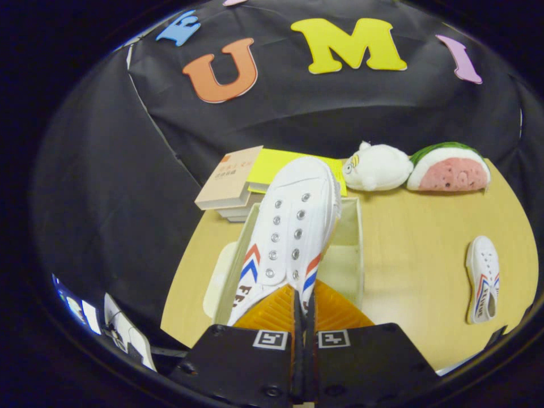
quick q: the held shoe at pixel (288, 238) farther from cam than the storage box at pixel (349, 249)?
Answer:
no
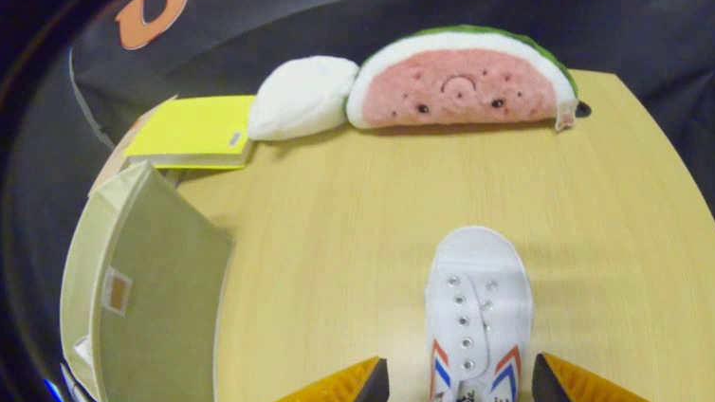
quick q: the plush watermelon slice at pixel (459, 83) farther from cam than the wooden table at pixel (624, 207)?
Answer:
yes
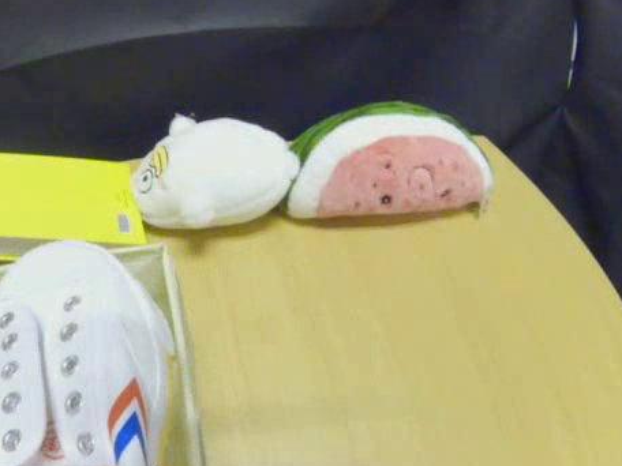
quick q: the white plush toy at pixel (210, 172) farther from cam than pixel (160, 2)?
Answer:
no
